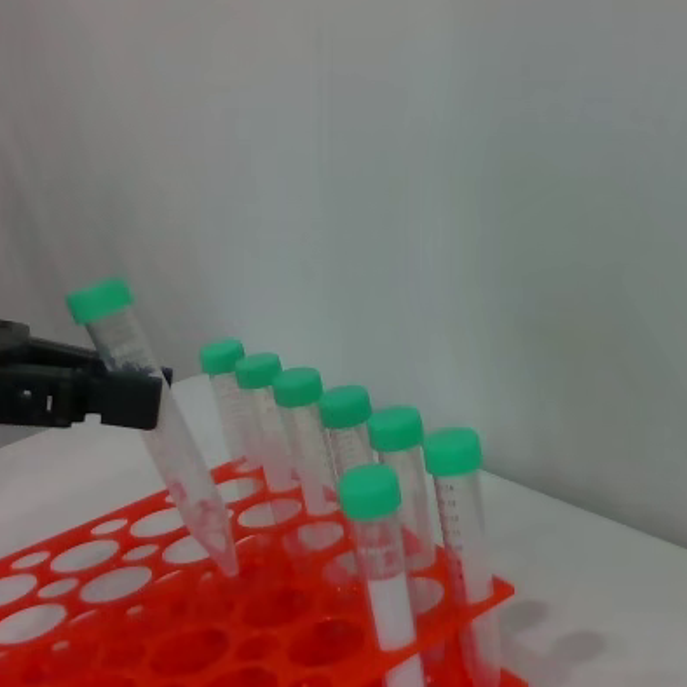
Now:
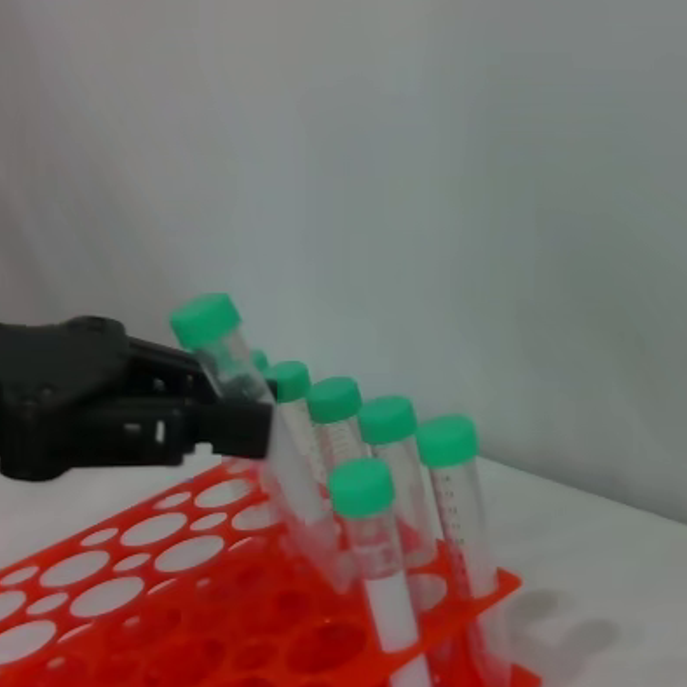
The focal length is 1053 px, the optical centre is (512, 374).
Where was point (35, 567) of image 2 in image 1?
[47, 552]
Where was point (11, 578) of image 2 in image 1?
[23, 561]
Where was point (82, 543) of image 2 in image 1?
[93, 531]
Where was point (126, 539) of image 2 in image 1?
[135, 530]
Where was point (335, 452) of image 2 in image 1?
[344, 457]
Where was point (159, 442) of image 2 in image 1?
moved
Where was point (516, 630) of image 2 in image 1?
[507, 636]
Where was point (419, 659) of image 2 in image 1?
[414, 659]
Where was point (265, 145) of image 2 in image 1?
[288, 155]
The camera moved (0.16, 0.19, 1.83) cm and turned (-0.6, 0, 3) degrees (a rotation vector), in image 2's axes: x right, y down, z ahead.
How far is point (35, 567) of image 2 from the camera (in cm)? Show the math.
Same point in image 1: (47, 552)
Lens distortion: small
Corrected for the turn = (47, 552) rotated by (0.6, 0, -3) degrees = (57, 565)
Shift in x = 57 - 35 = 22 px
Pixels from centre = 57 - 512 = -455 px
Depth = (focal length * move right - pixels from centre * move ahead) / shift = (1053 * 0.16 - (-455) * 1.83) / 22 = (168.48 - (-832.65)) / 22 = 1001.13 / 22 = 45.5 cm
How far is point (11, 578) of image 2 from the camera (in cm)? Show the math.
Same point in image 1: (23, 561)
Lens distortion: small
Corrected for the turn = (23, 561) rotated by (0.6, 0, -3) degrees = (34, 575)
Shift in x = 34 - 11 = 23 px
Pixels from centre = 34 - 512 = -478 px
Depth = (focal length * move right - pixels from centre * move ahead) / shift = (1053 * 0.16 - (-478) * 1.83) / 23 = (168.48 - (-874.74)) / 23 = 1043.22 / 23 = 45.4 cm
